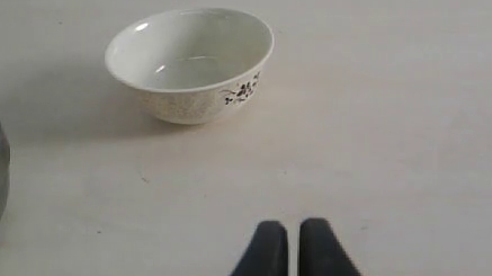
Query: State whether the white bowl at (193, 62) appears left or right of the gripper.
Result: From what I can see, left.
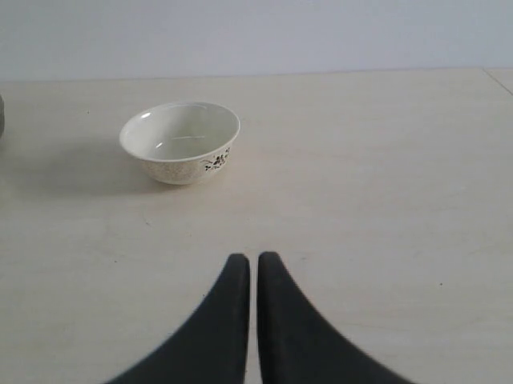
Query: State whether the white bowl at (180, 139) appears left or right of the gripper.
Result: From what I can see, left.
